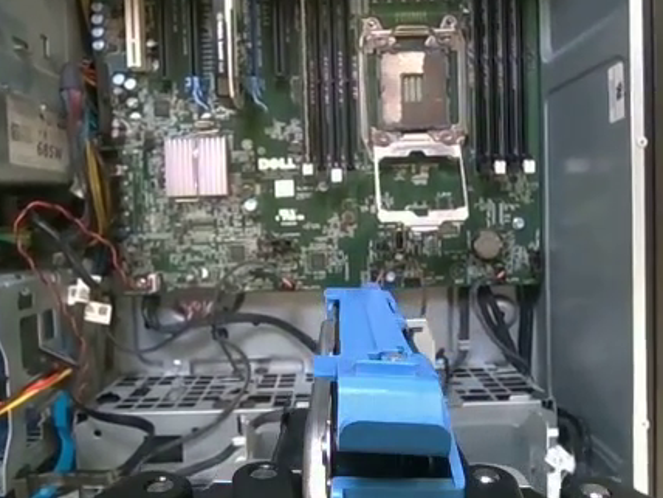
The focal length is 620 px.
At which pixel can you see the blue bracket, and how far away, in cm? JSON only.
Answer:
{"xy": [384, 444], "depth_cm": 10.3}

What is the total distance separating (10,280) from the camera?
334 mm

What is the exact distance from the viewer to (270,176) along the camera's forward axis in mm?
446

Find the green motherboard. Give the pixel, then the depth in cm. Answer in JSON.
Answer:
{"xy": [330, 101], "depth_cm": 44.1}

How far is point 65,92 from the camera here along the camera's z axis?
1.218 ft

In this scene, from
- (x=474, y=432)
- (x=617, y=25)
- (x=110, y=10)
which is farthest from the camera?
(x=110, y=10)

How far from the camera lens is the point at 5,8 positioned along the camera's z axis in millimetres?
334

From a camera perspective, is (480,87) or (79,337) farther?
(480,87)

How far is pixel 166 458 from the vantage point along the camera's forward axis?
0.368m

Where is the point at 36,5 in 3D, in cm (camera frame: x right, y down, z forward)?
(-18.2, -15.0, 37.0)

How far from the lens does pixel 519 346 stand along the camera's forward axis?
0.473m

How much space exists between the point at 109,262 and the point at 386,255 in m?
0.196

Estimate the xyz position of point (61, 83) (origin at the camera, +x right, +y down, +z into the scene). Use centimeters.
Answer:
(-16.8, -10.3, 37.4)

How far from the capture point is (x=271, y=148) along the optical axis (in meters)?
0.445

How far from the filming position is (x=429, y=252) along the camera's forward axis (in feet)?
1.486

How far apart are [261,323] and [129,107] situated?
0.608 ft

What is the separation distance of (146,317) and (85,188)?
114 mm

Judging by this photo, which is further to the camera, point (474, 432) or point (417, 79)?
point (417, 79)

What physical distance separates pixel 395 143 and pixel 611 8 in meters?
0.159

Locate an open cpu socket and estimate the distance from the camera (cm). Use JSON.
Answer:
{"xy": [411, 93], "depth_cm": 44.3}
